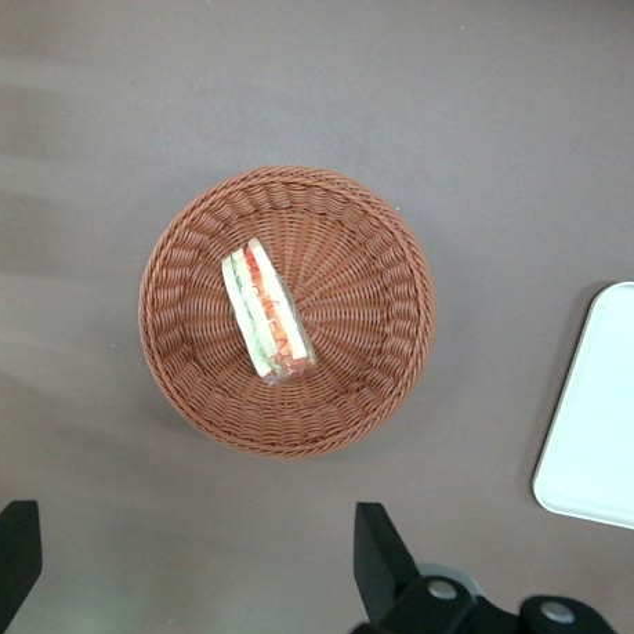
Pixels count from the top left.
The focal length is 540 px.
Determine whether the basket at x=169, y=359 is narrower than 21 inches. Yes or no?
yes

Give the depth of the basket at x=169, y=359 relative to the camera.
22.3 inches

